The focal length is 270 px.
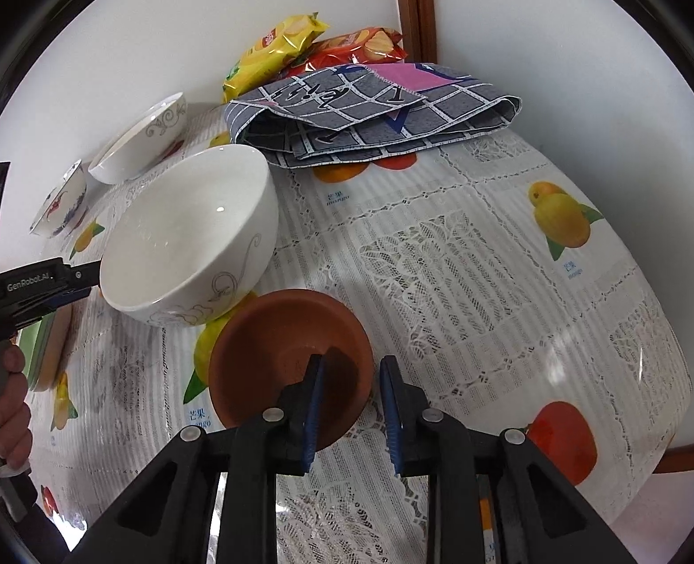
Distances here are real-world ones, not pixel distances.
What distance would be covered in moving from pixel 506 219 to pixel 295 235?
5.67 inches

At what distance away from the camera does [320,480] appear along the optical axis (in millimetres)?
102

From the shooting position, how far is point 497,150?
197 millimetres

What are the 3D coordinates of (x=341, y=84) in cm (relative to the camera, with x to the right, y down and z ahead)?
(-0.7, -21.0, 23.4)

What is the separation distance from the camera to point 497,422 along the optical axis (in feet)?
0.336

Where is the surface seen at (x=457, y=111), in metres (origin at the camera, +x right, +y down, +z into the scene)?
(0.090, -0.144, 0.183)

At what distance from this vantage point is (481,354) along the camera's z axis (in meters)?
0.121

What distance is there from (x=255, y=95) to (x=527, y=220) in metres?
0.298

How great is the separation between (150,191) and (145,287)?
0.243 ft

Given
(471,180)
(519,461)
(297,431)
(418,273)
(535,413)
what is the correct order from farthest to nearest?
(471,180), (418,273), (535,413), (297,431), (519,461)

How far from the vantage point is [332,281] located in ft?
0.510

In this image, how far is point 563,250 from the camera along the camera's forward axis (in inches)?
5.53

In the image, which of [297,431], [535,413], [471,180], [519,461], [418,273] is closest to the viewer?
[519,461]

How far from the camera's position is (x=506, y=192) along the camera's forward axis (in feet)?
0.564

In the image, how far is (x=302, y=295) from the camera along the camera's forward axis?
0.388 feet

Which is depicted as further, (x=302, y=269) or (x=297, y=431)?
(x=302, y=269)

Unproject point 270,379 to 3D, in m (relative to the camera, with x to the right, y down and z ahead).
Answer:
(-0.036, 0.046, 0.120)

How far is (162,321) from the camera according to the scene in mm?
108

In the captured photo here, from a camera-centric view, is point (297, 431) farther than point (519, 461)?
Yes

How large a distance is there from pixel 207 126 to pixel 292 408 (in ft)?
1.404

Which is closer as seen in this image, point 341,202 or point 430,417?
point 430,417

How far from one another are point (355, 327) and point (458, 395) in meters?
0.060
